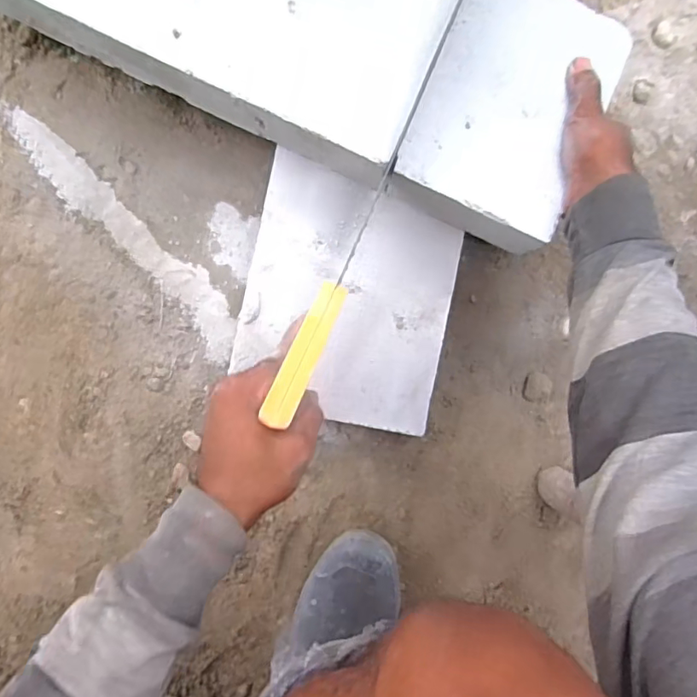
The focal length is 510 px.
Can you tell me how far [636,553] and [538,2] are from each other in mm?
438

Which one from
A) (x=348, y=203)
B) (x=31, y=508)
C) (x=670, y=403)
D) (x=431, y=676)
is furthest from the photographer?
(x=31, y=508)

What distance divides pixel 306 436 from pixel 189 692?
1.244 ft

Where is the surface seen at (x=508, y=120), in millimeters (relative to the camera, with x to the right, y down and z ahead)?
(136, -194, 421)

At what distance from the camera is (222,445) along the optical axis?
0.334 metres

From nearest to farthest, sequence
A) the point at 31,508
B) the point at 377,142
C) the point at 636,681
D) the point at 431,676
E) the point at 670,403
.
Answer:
the point at 431,676
the point at 636,681
the point at 670,403
the point at 377,142
the point at 31,508

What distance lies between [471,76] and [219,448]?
36.1 centimetres

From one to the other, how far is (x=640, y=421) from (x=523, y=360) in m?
0.314

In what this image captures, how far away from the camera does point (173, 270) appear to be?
0.568 meters

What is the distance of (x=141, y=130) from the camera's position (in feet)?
1.844

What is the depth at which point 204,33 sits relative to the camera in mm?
412

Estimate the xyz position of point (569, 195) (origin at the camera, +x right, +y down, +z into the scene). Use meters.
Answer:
(0.186, -0.128, 0.415)

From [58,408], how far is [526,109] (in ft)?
1.797

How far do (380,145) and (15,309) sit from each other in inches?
16.74

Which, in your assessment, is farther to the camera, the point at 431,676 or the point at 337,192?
the point at 337,192

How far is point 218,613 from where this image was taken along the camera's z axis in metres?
0.547

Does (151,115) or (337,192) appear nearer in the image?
(337,192)

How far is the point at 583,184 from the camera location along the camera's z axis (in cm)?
39.7

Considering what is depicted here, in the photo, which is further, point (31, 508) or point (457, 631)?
point (31, 508)

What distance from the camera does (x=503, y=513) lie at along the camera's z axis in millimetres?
561

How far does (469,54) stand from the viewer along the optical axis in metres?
0.421

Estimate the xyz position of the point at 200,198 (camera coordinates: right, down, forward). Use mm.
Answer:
(-164, -167, 567)

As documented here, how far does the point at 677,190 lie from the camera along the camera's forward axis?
23.44 inches
